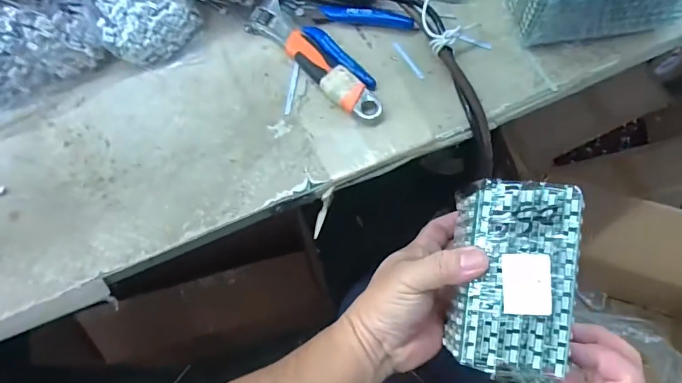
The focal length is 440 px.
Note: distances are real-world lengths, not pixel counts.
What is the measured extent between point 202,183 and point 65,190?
11.7cm

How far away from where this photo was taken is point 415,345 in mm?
339

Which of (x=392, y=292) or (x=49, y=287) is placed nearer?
(x=392, y=292)

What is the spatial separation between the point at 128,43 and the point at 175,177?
0.13 metres

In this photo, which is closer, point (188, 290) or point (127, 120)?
point (127, 120)

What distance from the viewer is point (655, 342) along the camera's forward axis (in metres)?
0.87

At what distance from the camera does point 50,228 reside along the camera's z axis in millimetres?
377

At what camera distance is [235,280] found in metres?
0.86

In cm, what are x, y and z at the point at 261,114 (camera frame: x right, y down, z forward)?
(-7.2, -7.0, 41.2)

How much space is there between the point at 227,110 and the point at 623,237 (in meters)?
0.93

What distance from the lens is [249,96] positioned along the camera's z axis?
0.42 m

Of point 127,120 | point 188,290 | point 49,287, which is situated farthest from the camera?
point 188,290

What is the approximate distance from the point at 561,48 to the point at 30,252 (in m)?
0.50

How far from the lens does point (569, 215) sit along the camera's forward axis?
11.84 inches

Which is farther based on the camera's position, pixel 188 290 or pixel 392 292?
pixel 188 290

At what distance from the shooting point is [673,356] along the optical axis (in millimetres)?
865

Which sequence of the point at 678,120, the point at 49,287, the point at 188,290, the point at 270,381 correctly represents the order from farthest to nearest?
the point at 678,120, the point at 188,290, the point at 49,287, the point at 270,381

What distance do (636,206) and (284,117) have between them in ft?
2.78

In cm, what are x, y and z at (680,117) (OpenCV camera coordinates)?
(73.8, -16.1, 93.2)

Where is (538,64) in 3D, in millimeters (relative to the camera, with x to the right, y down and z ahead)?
(187, -120, 414)

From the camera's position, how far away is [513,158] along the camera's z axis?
90.5 centimetres

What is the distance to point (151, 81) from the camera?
42.9cm

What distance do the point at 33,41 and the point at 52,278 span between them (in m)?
0.20
